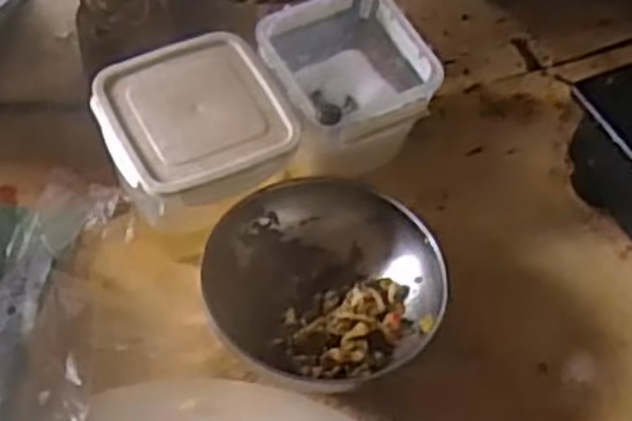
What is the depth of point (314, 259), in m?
0.64
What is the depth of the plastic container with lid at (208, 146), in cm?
70.0
